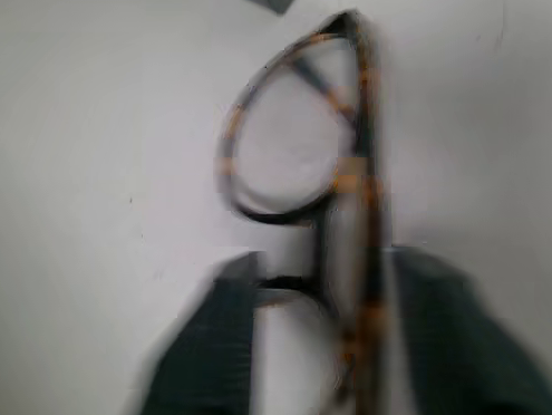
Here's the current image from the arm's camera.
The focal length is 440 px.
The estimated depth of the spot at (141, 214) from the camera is 140 millimetres.
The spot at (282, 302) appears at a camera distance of 119 millimetres.
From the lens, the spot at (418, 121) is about 127 millimetres away.
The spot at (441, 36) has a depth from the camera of 133 millimetres.
